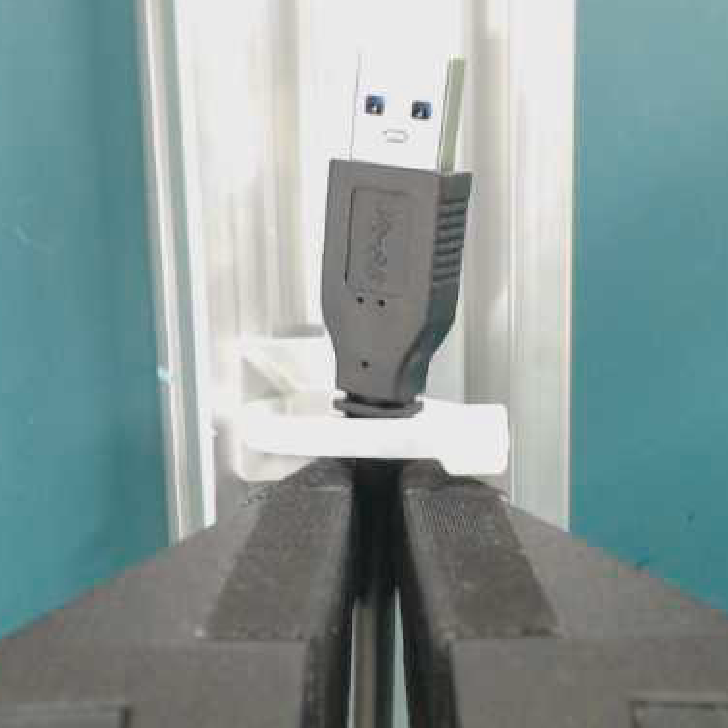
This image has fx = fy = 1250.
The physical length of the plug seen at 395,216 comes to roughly four centimetres.
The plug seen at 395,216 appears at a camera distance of thirteen centimetres.
